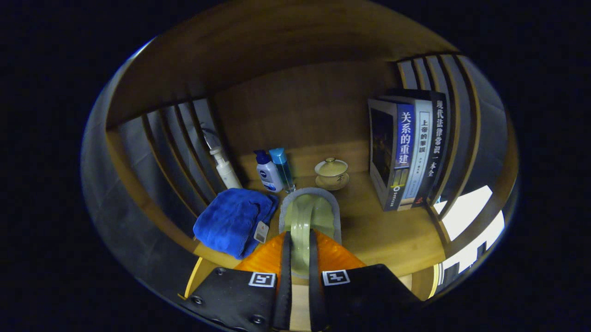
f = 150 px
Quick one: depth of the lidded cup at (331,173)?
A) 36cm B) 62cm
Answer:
A)
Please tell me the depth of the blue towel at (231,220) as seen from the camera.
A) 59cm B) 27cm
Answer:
B)
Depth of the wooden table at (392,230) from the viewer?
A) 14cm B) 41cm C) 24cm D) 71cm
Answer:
C)
